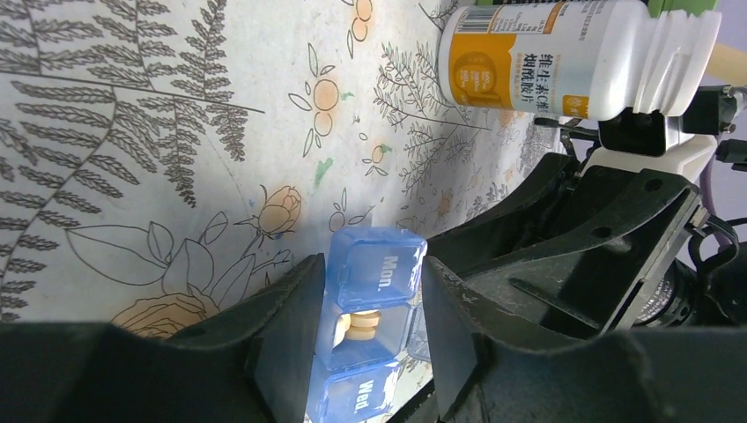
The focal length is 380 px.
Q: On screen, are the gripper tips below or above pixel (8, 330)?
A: above
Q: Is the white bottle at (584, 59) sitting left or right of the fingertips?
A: right
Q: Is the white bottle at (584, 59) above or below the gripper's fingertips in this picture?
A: above
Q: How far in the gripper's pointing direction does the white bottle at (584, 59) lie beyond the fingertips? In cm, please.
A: 6.5
